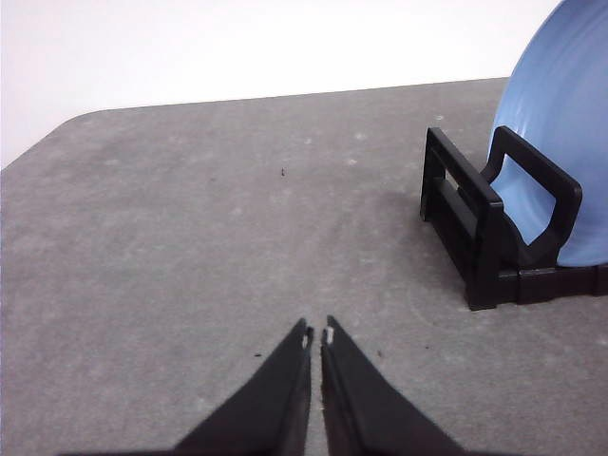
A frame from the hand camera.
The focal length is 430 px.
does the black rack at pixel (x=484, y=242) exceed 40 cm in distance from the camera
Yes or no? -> No.
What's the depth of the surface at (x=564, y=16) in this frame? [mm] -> Around 319 mm.
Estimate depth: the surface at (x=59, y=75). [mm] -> Around 672 mm.
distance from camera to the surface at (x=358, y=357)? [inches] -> Around 4.0 in.
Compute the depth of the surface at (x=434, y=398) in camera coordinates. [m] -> Around 0.228 m.
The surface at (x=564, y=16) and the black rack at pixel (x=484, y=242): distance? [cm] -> Around 19.6 cm.
